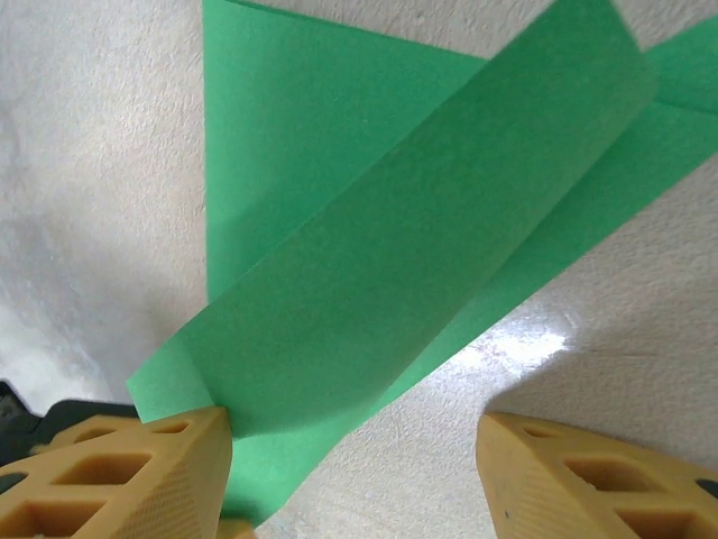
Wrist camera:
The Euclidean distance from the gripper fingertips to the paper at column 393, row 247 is 4 cm.
